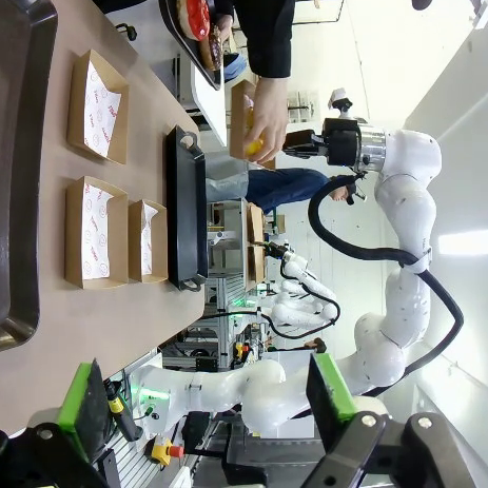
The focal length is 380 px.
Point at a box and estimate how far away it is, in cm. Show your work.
Location: (117, 206)
Edge pixels: (96, 179), (96, 288)
Apparent size = 288 - 179 = 109 px
Actual size ≈ 15.7 cm
Distance from the camera = focal length · actual size / apparent size = 380 · 15.7 / 109 = 54.7 cm
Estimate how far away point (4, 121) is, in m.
0.354
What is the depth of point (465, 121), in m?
2.555
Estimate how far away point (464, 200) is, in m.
2.718
